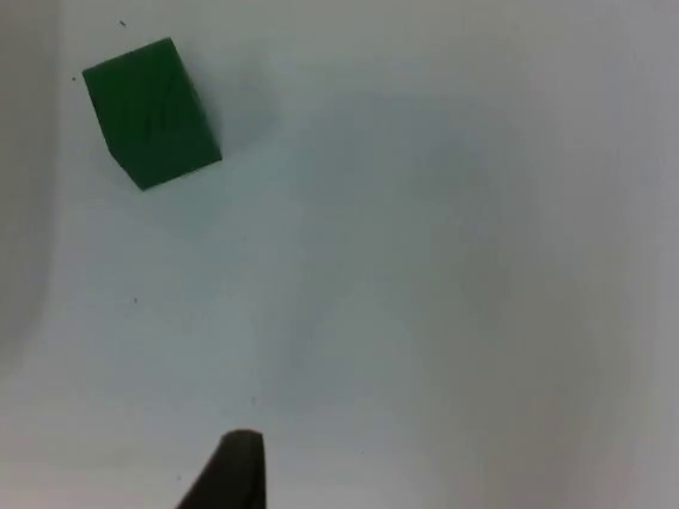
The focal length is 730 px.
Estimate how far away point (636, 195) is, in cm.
37.6
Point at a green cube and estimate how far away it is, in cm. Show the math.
Position in the image: (159, 138)
Opposite edges: (125, 53), (175, 177)
Size in pixels = √((175 − 125)² + (177 − 53)²) = 134 px
Physical size ≈ 6.8 cm
Depth = focal length × physical size / size in pixels = 730 × 6.8 / 134 = 37.0 cm
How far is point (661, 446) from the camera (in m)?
0.344
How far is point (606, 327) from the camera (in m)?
0.361
